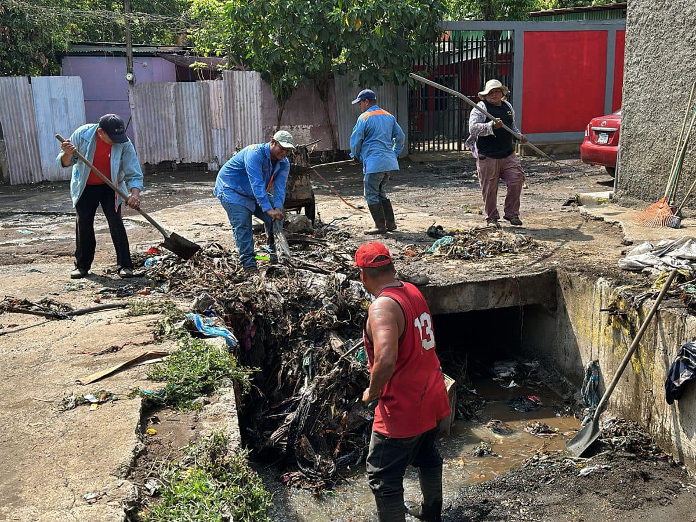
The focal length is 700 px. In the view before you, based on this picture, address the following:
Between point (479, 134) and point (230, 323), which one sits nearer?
point (230, 323)

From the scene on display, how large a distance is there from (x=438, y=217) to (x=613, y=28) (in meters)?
8.89

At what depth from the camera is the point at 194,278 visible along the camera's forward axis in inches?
263

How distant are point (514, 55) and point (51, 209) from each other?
9.89 metres

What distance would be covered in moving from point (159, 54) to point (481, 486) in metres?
15.2

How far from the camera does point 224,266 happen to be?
6.90 meters

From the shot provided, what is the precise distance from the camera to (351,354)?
5758 millimetres

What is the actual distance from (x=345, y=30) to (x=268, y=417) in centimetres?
925

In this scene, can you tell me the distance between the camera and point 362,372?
5.64 m

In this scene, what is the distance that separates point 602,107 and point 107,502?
50.2 feet

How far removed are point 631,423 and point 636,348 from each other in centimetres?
68

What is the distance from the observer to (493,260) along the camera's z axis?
23.7ft

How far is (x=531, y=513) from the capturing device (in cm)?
481

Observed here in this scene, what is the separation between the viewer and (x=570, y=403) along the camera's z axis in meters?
6.68

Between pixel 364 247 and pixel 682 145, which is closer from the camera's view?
pixel 364 247

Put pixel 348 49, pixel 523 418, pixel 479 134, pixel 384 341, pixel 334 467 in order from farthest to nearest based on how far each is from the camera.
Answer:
pixel 348 49 → pixel 479 134 → pixel 523 418 → pixel 334 467 → pixel 384 341

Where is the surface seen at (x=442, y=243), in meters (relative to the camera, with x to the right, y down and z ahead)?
(1.03, -0.19, 7.63)

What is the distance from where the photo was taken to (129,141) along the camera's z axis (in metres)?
6.98

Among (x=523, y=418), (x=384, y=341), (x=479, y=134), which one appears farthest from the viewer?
(x=479, y=134)

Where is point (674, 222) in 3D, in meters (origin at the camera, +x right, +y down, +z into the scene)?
(3.63, -0.43, 7.63)

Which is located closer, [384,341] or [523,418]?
[384,341]

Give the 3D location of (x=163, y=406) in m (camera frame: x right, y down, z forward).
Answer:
(-1.12, 0.88, 4.30)

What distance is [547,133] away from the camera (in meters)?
15.8
